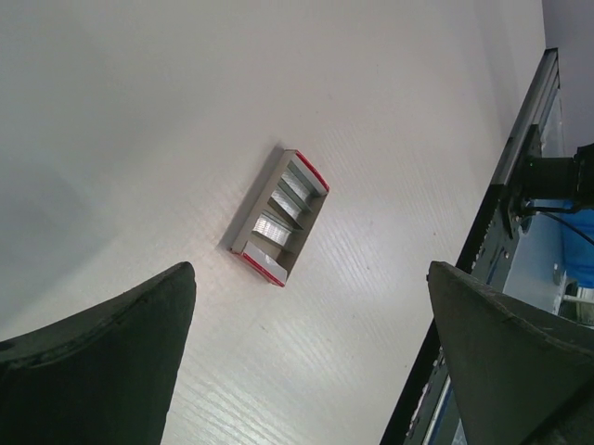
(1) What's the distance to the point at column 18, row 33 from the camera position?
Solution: 137 millimeters
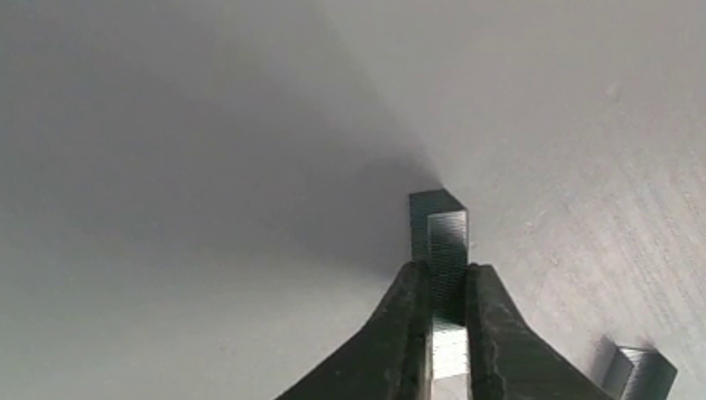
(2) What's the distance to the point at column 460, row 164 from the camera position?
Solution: 150 millimeters
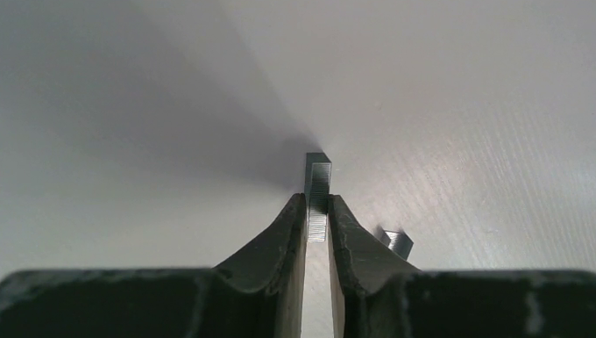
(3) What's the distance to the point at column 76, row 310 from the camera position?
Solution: 33 millimeters
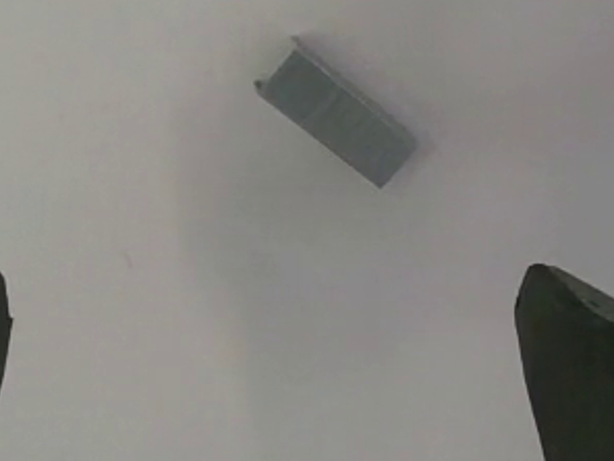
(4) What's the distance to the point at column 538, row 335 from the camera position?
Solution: 142 millimeters
